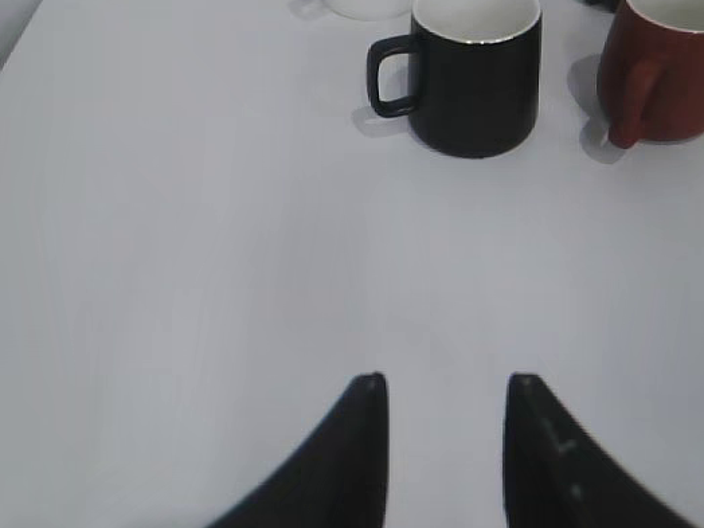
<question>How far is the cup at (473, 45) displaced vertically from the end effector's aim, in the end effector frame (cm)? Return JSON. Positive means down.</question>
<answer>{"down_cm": -4.7}</answer>
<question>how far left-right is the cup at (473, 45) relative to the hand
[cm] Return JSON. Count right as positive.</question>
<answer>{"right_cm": 2.0}</answer>
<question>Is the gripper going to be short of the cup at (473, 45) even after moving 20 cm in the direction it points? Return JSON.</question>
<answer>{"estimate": true}</answer>
